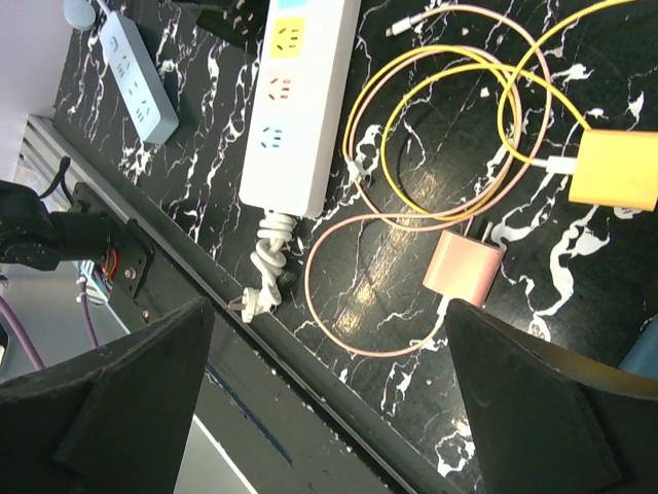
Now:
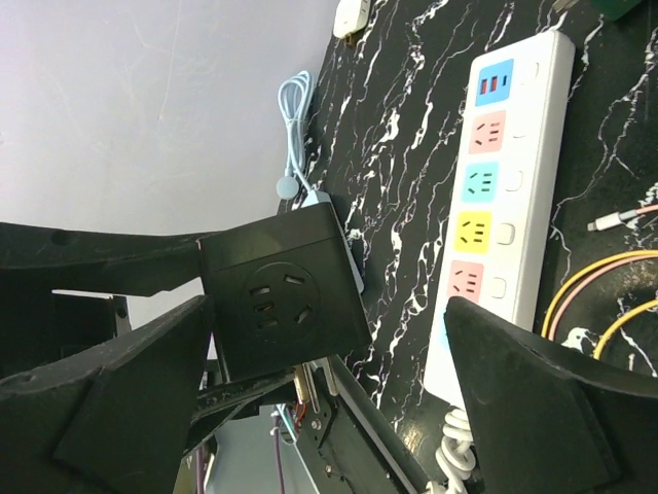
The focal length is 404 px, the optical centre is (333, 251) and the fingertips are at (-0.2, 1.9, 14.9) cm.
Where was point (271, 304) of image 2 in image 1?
out of view
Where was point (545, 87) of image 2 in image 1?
out of view
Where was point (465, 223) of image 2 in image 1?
[281, 30]
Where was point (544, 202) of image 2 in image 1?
[352, 7]
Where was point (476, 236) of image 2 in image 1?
[291, 42]
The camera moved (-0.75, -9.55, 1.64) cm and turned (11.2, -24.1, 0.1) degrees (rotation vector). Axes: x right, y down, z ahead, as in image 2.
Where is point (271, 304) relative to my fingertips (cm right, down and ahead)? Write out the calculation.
Same point in image 1: out of view, so can't triangulate
Estimated depth ≈ 15.3 cm
Right of the camera = (x − centre x) × depth ÷ focal length = (271 − 333) × 15.3 ÷ 404 = -2.3 cm
Down from the camera = (y − centre y) × depth ÷ focal length = (304 − 251) × 15.3 ÷ 404 = 2.0 cm
Offset = (right, down, depth) − fingertips = (-2.3, 2.0, 15.3) − (-0.2, 1.9, 14.9) = (-2.1, 0.1, 0.4) cm
Would the fingertips close on that exact spot? maybe
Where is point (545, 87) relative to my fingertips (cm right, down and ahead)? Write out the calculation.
Same point in image 1: out of view, so can't triangulate
Estimated depth ≈ 29.5 cm
Right of the camera ≈ 15.7 cm
Down from the camera ≈ -12.1 cm
Offset = (right, down, depth) − fingertips = (15.7, -12.1, 29.5) − (-0.2, 1.9, 14.9) = (15.9, -14.0, 14.6) cm
Would the fingertips close on that exact spot? no
